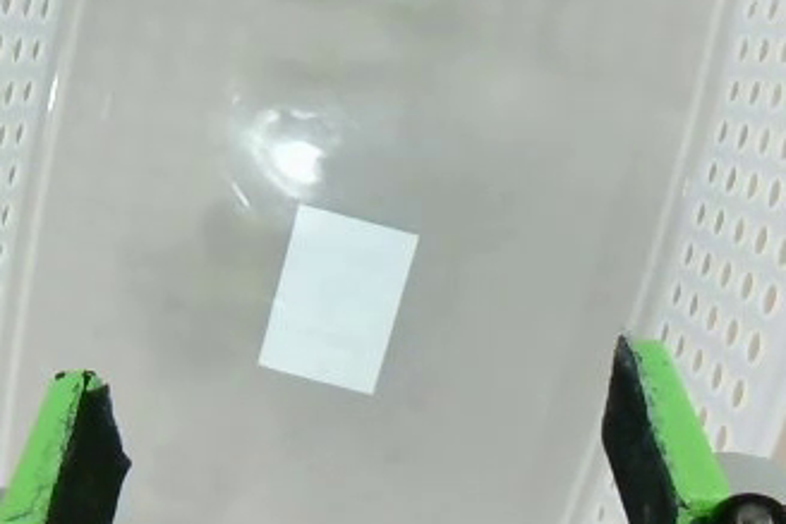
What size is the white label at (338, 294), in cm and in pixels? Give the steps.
Actual size ≈ 5.1 cm
Endpoints: (315, 382), (359, 220)
Apparent size = √((359 - 315)² + (382 - 220)²) = 168 px
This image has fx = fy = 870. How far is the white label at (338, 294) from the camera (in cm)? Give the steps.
Distance from the camera = focal length × actual size / apparent size = 870 × 5.1 / 168 = 26.4 cm
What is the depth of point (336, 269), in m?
0.253
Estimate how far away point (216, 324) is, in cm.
25.5
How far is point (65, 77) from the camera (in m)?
0.245
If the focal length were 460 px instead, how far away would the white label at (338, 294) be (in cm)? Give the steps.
Distance from the camera = focal length × actual size / apparent size = 460 × 5.1 / 168 = 14.0 cm
